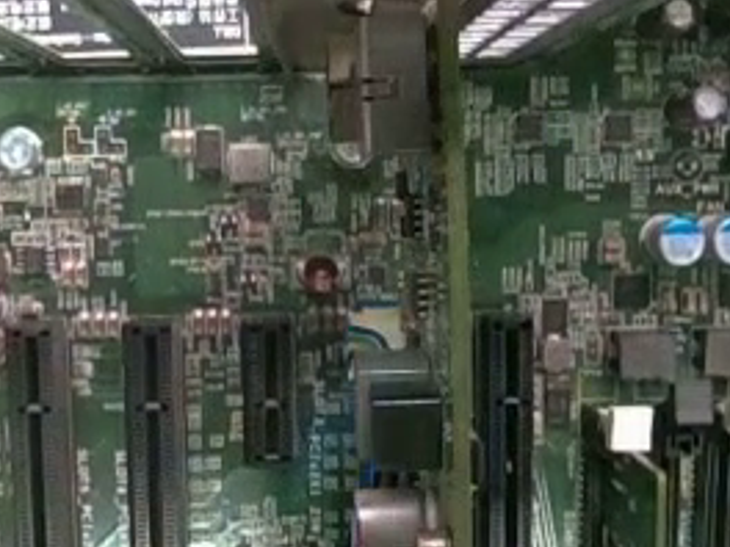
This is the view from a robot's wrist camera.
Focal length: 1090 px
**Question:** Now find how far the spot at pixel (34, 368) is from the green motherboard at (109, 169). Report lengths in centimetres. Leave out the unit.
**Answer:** 3.7

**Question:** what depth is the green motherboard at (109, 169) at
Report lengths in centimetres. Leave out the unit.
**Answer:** 18.9

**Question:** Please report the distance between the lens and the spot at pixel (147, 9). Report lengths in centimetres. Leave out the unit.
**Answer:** 13.3

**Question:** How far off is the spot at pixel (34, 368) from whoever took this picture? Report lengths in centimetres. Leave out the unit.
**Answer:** 18.6

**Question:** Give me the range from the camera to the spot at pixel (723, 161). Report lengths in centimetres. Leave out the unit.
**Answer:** 19.5

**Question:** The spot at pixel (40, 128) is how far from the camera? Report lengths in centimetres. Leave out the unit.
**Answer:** 18.8

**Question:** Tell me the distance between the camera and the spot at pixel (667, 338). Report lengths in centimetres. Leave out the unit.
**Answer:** 19.3

